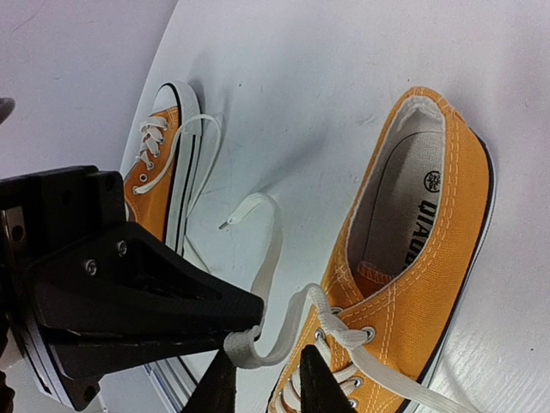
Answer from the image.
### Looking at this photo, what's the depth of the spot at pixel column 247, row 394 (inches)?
approx. 9.7 inches

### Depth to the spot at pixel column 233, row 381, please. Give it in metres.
approx. 0.085 metres

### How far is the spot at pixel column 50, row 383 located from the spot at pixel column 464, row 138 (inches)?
approx. 7.6 inches

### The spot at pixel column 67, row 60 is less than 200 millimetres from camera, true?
no

